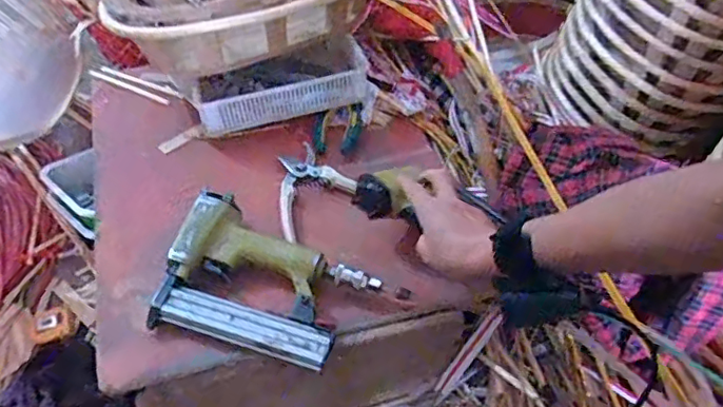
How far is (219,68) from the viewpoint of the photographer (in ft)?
2.667

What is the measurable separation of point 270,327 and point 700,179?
1.316ft

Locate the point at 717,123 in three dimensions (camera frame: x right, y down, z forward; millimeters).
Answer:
(454, -102, 766)

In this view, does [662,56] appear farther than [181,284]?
Yes

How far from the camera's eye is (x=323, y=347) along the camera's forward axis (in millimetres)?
589

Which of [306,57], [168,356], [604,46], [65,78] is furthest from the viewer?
[65,78]

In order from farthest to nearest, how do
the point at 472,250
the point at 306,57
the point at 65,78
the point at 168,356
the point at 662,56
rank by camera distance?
the point at 65,78 > the point at 306,57 > the point at 662,56 > the point at 168,356 > the point at 472,250

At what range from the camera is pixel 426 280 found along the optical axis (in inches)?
26.78

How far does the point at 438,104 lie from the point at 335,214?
27.3 cm

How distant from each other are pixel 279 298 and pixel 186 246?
11.6 centimetres

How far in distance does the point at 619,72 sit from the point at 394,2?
331mm

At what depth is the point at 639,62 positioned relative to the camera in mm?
747

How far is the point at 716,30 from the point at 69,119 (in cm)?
108.7

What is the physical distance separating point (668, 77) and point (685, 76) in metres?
0.019

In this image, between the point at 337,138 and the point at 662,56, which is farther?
the point at 337,138

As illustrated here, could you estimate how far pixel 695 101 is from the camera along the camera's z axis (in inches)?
29.18

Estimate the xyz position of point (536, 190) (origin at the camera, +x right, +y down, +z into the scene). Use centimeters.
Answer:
(20.6, -1.5, 70.3)

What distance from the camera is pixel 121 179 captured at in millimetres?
785

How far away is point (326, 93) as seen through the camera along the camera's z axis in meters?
0.823

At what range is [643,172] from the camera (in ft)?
2.107

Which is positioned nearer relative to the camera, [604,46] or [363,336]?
[363,336]

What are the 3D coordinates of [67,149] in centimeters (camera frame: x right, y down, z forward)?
(-56.8, -10.5, 116.2)

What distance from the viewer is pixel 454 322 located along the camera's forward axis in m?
0.654
